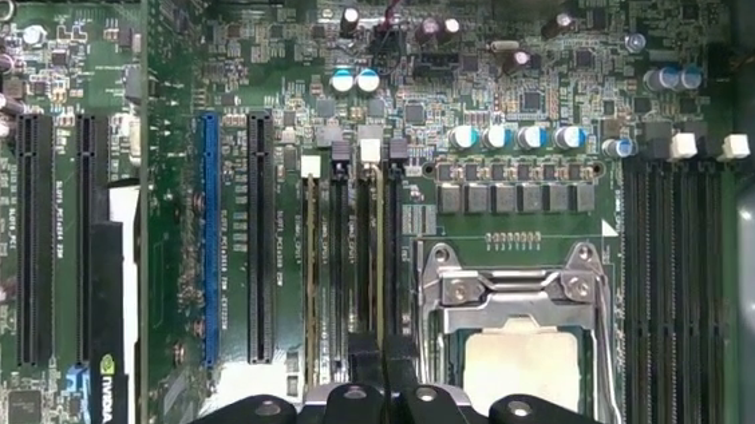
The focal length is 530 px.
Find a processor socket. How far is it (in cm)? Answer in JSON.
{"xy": [516, 355], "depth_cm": 19.6}
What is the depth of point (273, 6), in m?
0.201
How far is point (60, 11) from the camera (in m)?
0.197
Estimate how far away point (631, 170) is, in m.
0.204
